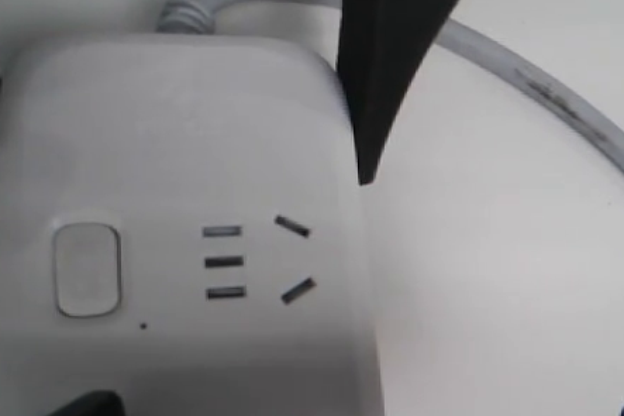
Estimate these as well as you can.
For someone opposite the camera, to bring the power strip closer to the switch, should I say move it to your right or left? right
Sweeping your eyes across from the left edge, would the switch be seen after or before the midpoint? before
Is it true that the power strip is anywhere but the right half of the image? yes
